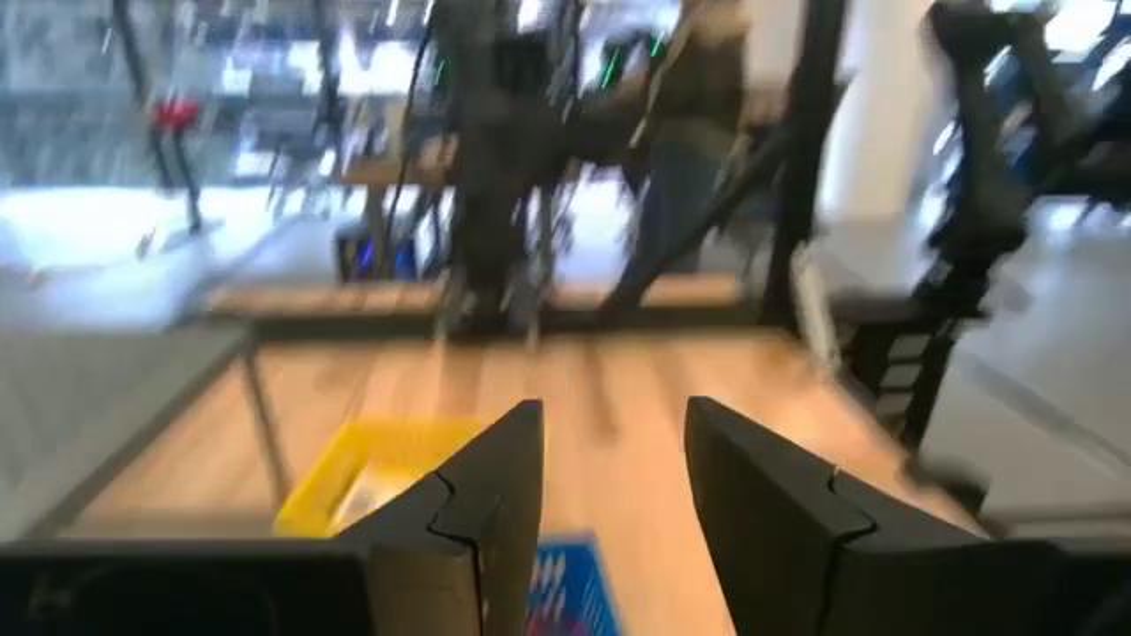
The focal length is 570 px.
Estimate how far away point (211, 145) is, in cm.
397.0
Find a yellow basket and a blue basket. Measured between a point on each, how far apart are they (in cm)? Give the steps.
Yellow basket: pixel (402, 447), depth ≈ 41.5 cm
Blue basket: pixel (571, 601), depth ≈ 32.5 cm
Gap in the image plane ≈ 14.1 cm
Depth gap = 41.5 − 32.5 = 9.0 cm
Total distance = √(gap in the image plane² + depth gap²) = √(14.1² + 9.0²) = 16.7 cm
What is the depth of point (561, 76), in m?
0.419
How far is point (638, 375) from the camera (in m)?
0.622
